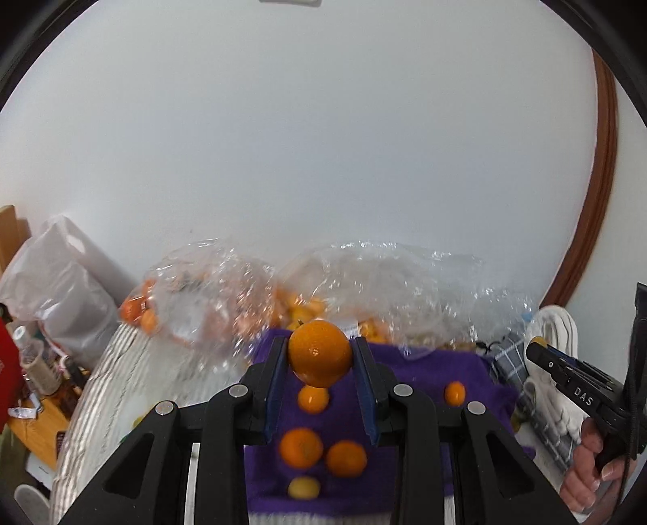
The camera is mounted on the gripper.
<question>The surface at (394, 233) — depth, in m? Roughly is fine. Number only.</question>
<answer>0.37</answer>
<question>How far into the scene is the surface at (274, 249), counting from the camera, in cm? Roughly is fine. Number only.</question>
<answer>37</answer>
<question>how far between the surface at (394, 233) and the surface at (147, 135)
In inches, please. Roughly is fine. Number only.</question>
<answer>16</answer>
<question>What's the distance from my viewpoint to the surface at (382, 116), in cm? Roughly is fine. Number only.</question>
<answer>28</answer>
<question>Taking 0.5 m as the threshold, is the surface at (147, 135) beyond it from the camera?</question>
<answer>No</answer>
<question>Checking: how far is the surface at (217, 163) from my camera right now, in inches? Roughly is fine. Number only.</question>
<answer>12</answer>
